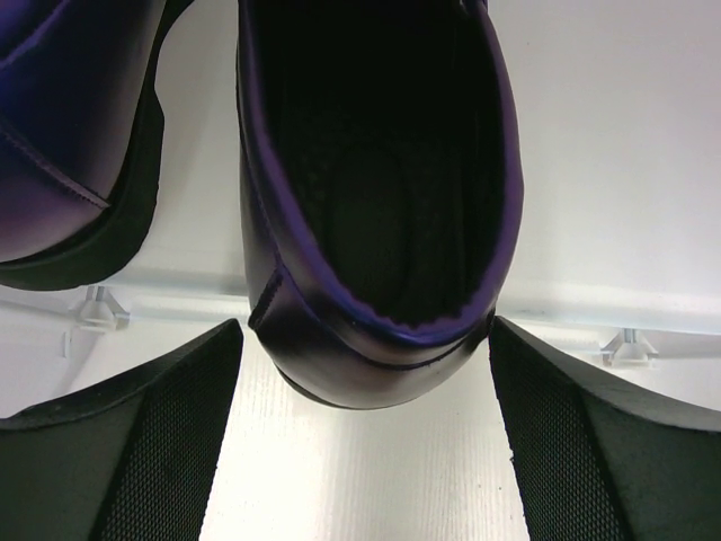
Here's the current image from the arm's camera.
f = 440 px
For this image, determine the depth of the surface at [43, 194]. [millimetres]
Roughly 123 millimetres

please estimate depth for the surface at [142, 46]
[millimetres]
Roughly 152 millimetres

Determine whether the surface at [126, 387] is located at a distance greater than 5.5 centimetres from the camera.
Yes

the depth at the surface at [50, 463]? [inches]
Roughly 2.4 inches

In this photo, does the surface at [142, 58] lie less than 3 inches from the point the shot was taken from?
No

